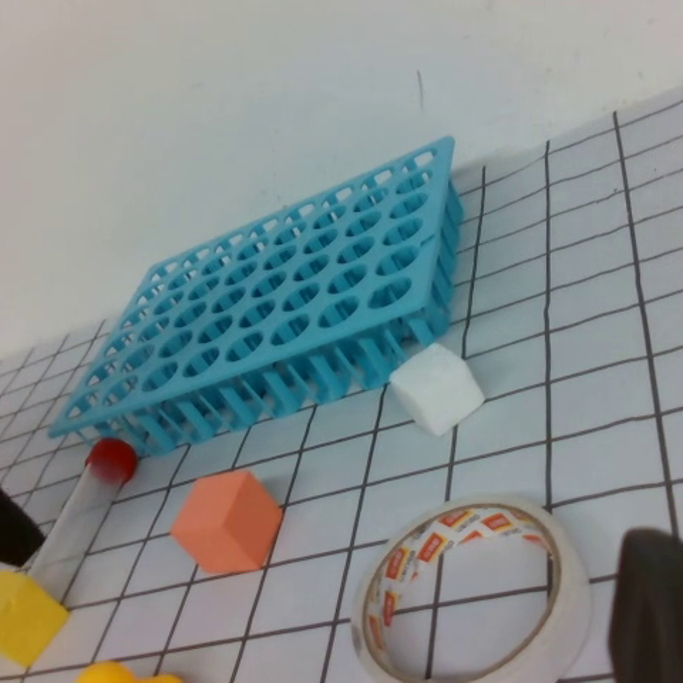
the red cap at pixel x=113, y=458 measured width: 3 cm
